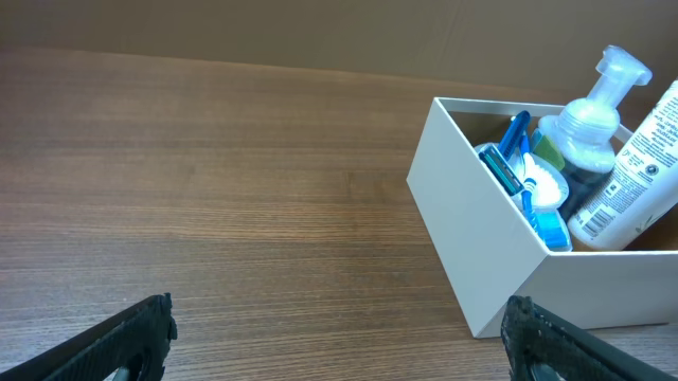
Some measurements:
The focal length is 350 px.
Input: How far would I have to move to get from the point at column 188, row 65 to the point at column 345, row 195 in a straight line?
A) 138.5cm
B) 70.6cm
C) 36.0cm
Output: C) 36.0cm
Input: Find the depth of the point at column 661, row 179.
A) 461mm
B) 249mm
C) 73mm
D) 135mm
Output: B) 249mm
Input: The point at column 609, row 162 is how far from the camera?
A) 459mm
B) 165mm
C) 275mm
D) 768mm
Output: C) 275mm
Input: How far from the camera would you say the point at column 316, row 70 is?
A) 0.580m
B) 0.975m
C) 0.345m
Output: A) 0.580m
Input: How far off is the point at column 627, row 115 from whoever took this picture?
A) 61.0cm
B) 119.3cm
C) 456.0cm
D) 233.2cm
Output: A) 61.0cm
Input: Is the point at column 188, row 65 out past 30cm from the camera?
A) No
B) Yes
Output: B) Yes
